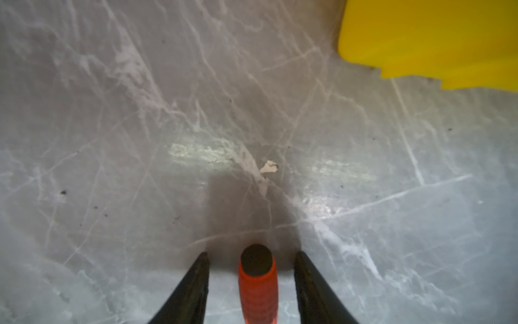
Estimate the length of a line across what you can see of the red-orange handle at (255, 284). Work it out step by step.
Real size ≈ 1.8 cm
Edge pixels: (238, 284), (278, 284)
Size in pixels = 278 - 238 = 40 px
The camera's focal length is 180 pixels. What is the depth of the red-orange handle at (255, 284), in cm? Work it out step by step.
Depth = focal length × real size / size in pixels = 180 × 1.8 / 40 = 8.1 cm
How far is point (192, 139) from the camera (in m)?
0.08
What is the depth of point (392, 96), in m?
0.07
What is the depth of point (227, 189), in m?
0.09
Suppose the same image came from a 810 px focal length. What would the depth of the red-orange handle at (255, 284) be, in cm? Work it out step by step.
Depth = focal length × real size / size in pixels = 810 × 1.8 / 40 = 36.5 cm
